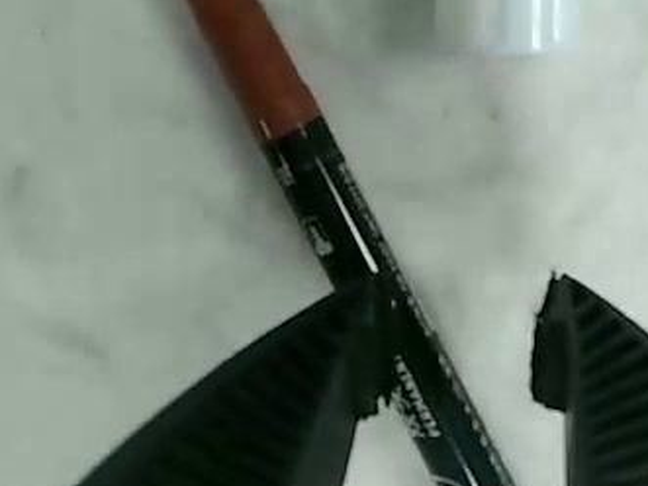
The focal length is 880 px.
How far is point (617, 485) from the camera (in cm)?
8.8
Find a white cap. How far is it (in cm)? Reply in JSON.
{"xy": [508, 6], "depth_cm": 11.7}
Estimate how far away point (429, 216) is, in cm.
13.5
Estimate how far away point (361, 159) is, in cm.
13.2
